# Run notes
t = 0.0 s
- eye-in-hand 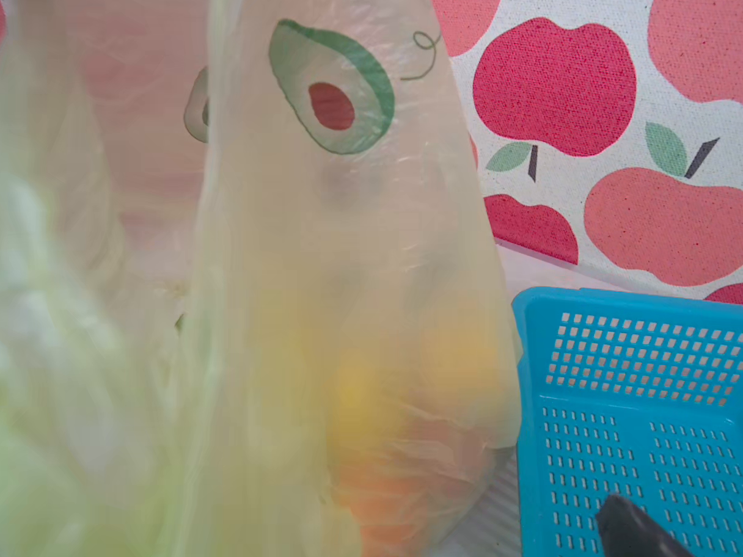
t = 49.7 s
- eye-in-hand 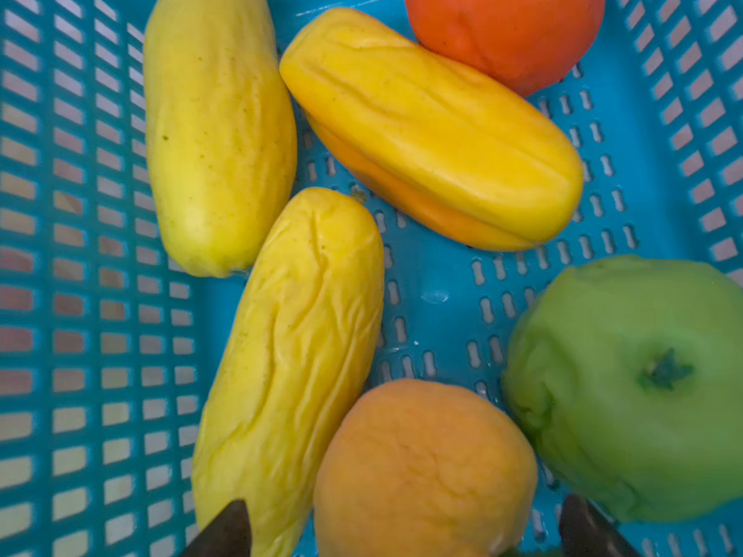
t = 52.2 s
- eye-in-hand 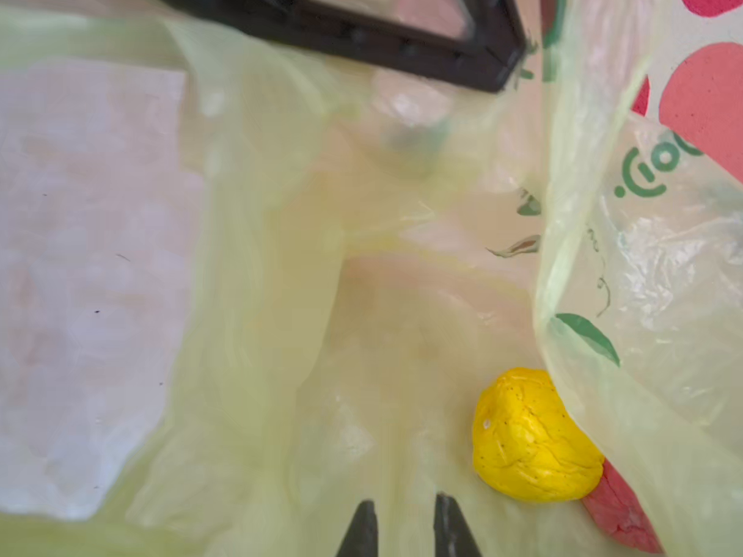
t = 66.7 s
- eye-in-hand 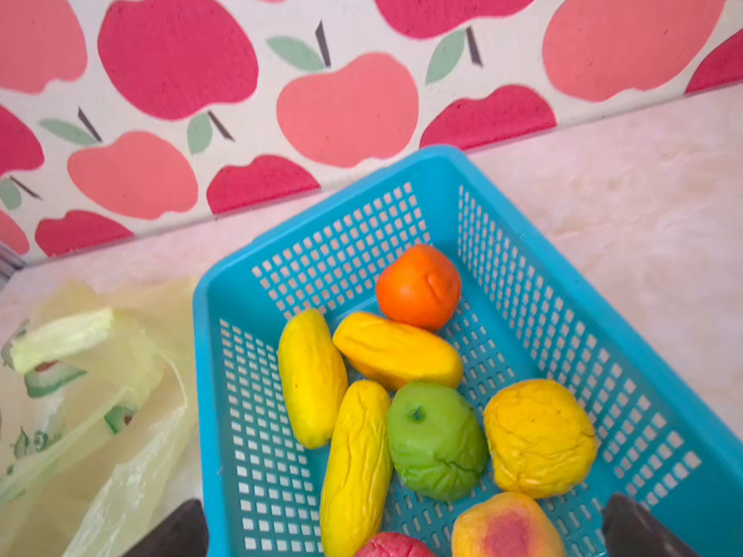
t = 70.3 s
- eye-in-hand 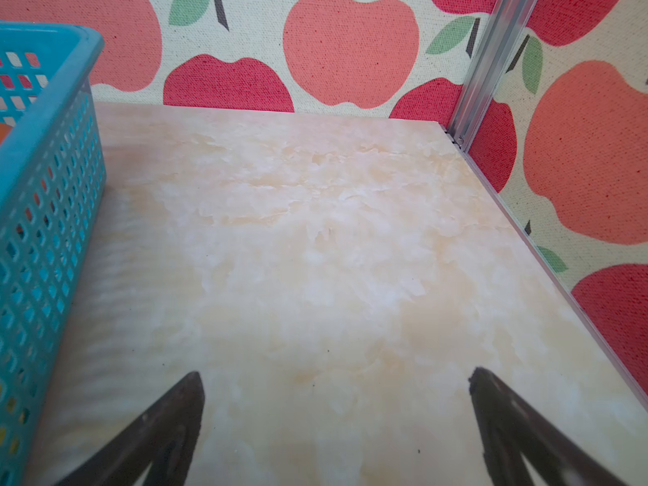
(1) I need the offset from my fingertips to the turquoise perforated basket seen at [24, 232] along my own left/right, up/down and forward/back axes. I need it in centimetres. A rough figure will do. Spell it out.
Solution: left by fourteen centimetres, then up by three centimetres, then forward by five centimetres
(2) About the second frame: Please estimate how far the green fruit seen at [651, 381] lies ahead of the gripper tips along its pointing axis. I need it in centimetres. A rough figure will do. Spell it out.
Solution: one centimetre
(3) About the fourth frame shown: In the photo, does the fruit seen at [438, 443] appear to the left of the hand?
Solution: nope
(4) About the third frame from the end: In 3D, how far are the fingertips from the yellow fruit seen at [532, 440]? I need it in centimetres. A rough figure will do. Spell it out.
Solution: fourteen centimetres
